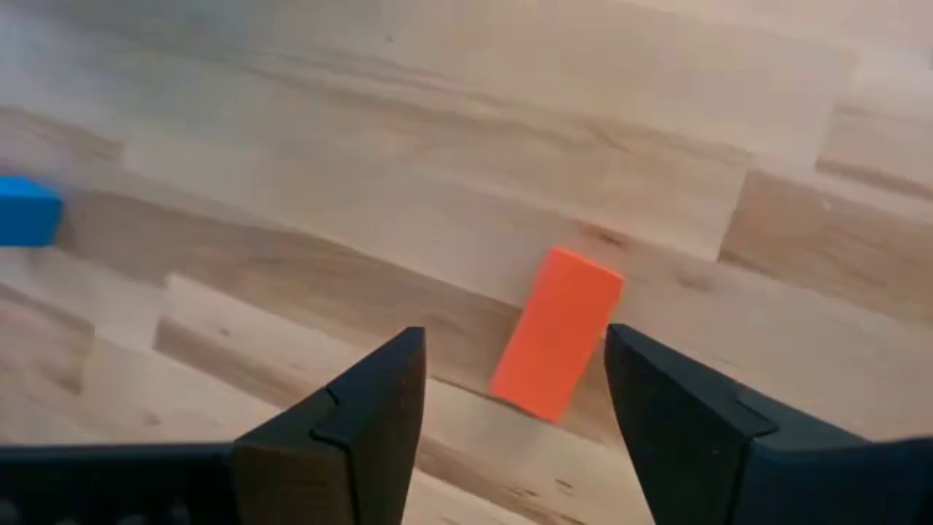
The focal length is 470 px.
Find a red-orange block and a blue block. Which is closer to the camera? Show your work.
Red-orange block: at (578, 289), depth ≈ 17.2 cm
Blue block: at (31, 203), depth ≈ 25.0 cm
Compare the depths: 17.2 < 25.0
Closer: red-orange block
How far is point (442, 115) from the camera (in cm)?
21.3
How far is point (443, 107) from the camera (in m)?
0.213
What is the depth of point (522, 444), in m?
0.209
